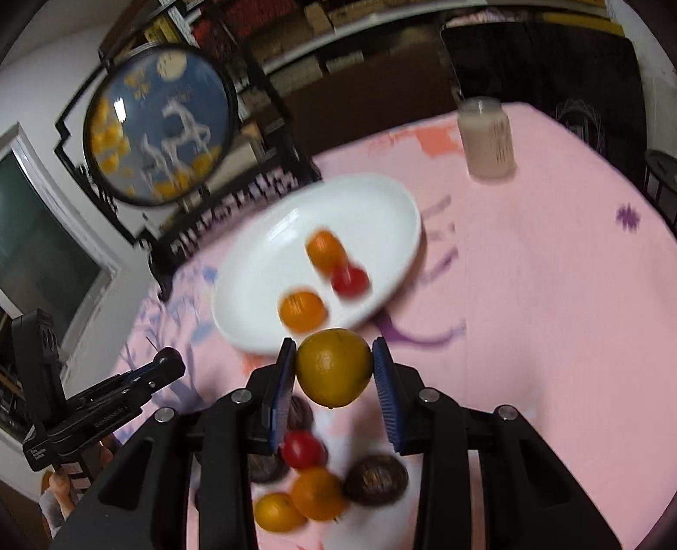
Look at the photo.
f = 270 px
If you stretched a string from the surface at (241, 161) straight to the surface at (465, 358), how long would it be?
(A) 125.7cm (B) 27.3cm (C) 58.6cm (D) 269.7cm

(A) 125.7cm

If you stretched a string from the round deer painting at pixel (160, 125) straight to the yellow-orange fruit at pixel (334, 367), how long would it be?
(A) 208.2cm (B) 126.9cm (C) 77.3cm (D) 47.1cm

(D) 47.1cm

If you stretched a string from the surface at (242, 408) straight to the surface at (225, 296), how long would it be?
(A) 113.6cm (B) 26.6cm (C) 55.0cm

(B) 26.6cm

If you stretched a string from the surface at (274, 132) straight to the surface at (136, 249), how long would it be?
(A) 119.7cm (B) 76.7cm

(A) 119.7cm

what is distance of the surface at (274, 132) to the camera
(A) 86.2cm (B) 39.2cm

(B) 39.2cm

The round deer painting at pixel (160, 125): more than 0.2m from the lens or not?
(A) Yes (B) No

(A) Yes

